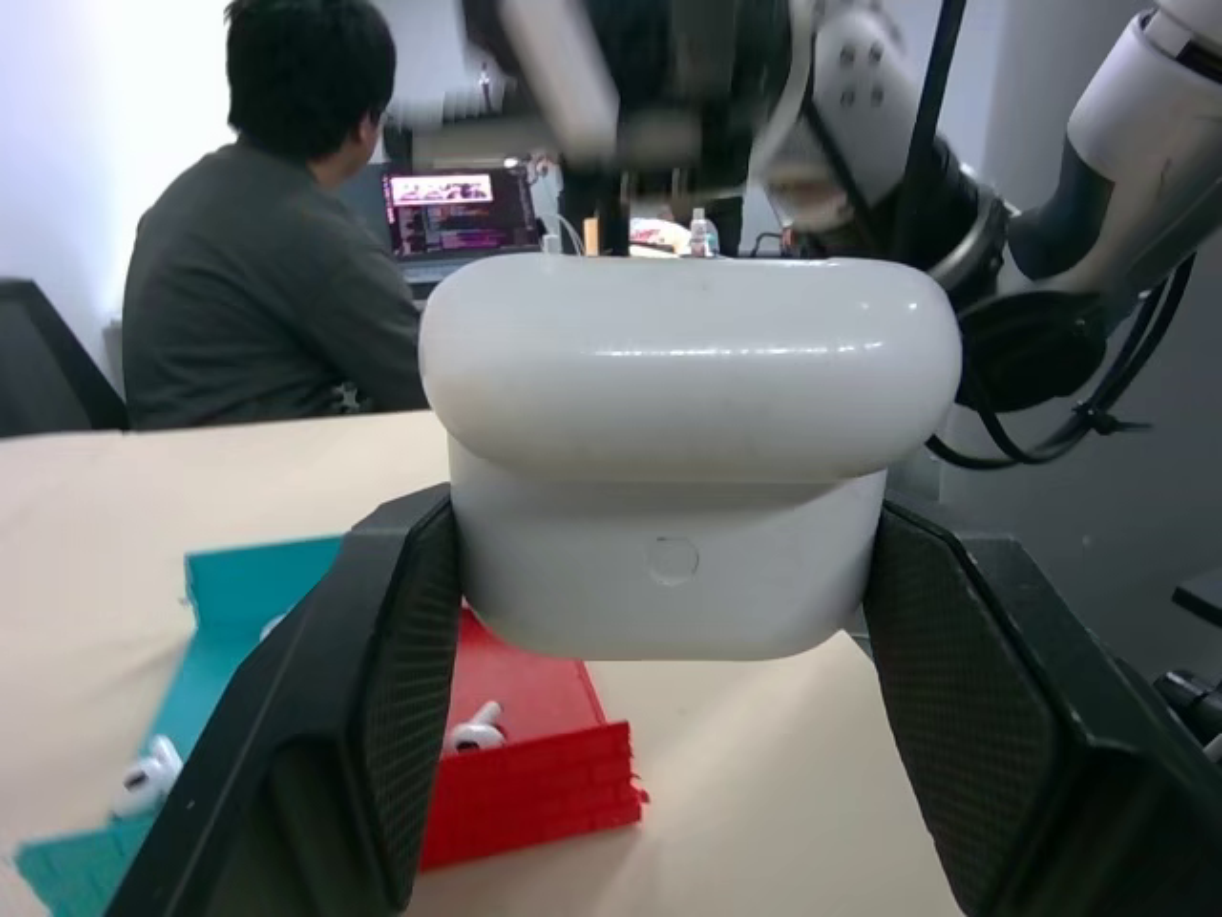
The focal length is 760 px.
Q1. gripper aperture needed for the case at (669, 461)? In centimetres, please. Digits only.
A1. 5.0

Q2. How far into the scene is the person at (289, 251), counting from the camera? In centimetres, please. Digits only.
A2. 85.9

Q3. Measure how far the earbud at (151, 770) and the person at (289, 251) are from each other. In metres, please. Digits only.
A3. 0.753

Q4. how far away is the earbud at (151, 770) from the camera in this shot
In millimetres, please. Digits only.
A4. 226

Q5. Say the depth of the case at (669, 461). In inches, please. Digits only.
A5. 3.0

